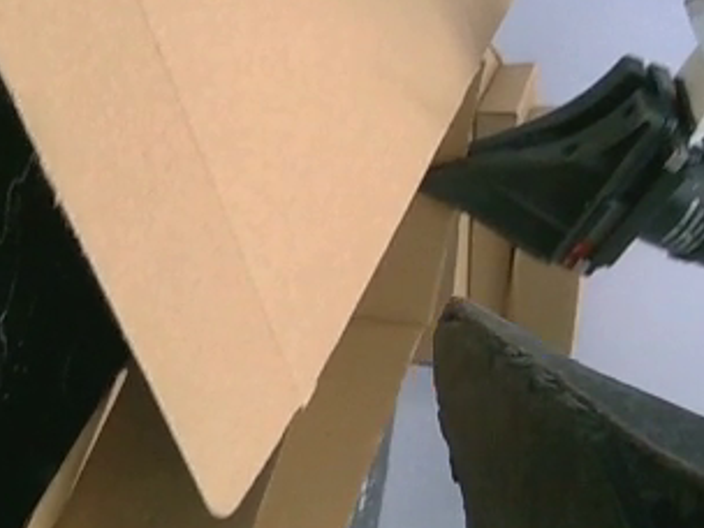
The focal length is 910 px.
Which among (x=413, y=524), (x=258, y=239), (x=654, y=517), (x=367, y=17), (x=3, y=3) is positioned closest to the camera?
(x=654, y=517)

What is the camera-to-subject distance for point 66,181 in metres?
0.176

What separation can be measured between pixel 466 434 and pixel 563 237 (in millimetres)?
358

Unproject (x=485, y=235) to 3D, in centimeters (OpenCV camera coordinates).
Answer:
(10.3, -2.4, 75.5)

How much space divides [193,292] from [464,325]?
3.77 inches

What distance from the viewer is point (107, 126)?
0.624 feet

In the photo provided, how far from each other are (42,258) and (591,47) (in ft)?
2.610

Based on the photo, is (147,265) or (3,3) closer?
(3,3)

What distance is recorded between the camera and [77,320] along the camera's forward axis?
306mm

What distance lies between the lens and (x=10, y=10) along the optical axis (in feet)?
0.538

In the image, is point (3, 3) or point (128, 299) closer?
point (3, 3)

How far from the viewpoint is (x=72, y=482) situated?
0.835 feet

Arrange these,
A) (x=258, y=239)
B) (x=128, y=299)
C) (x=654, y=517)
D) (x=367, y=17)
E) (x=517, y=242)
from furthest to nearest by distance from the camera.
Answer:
1. (x=517, y=242)
2. (x=367, y=17)
3. (x=258, y=239)
4. (x=128, y=299)
5. (x=654, y=517)

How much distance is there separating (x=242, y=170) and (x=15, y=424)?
4.49 inches

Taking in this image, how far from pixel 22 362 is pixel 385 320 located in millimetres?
253

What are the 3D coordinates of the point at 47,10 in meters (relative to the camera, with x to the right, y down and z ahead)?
(-0.061, -0.051, 0.174)

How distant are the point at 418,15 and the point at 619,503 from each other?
1.019 feet

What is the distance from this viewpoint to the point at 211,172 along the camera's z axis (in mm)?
228

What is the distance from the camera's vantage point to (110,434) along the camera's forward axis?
0.259 m

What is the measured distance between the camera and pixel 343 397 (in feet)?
1.488

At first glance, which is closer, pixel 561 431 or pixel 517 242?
pixel 561 431

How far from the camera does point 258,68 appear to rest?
10.04 inches

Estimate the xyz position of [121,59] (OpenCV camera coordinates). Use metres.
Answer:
(-0.051, -0.046, 0.196)
